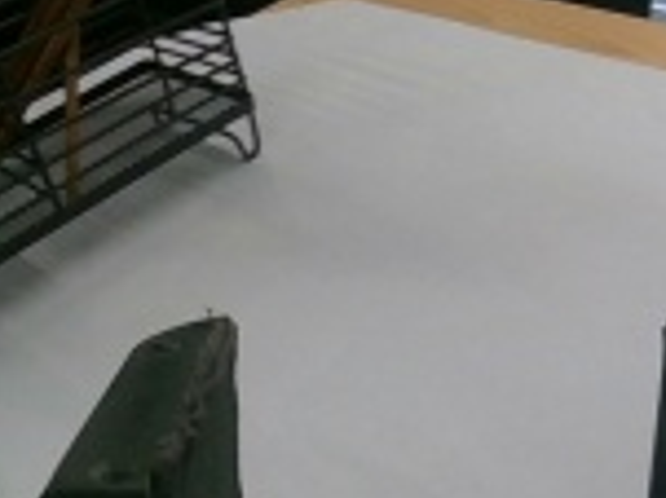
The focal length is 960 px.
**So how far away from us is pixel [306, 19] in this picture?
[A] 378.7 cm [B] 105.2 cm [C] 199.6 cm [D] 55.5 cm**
D

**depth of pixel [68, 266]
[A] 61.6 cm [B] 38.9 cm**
B

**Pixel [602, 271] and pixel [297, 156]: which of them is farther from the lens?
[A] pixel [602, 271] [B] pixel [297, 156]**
B

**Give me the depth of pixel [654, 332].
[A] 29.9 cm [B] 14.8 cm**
A

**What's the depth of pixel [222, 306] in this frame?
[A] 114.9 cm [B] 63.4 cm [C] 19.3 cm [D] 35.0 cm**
D

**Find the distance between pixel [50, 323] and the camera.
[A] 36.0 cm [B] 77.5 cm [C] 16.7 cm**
A

